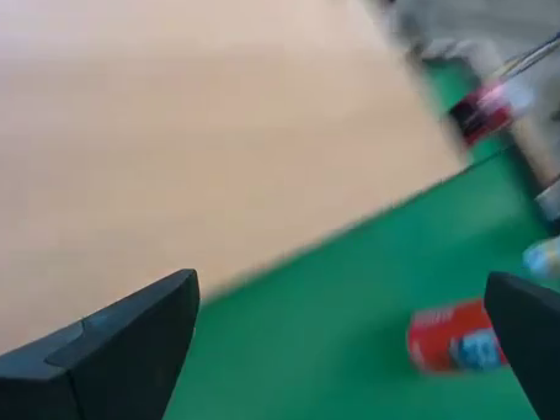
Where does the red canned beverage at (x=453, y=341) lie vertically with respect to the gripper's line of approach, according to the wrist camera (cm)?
down by 16.8 centimetres
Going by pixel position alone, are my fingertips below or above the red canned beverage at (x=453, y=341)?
above
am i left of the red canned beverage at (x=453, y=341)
yes
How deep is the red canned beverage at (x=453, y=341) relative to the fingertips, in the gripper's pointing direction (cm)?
around 19.8 centimetres
